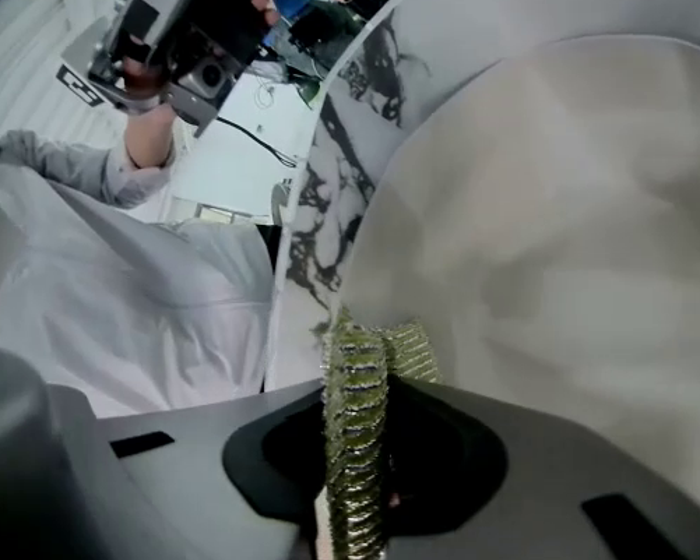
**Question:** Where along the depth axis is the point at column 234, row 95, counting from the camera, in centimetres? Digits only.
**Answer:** 229.9

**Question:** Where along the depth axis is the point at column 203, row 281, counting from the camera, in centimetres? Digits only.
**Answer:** 29.8

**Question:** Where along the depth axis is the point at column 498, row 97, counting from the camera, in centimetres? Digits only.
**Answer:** 10.2

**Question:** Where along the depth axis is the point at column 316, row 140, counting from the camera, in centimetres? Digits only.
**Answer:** 13.9

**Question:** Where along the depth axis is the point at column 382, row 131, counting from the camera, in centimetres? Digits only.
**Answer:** 17.3

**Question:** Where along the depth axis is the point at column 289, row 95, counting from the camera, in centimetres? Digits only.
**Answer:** 232.9

